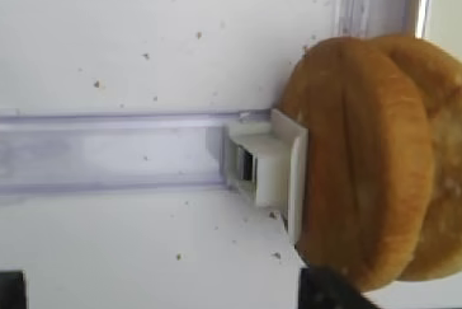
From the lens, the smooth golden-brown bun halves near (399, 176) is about 17.9 centimetres away.
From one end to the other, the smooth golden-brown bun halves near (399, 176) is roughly 8.2 centimetres.
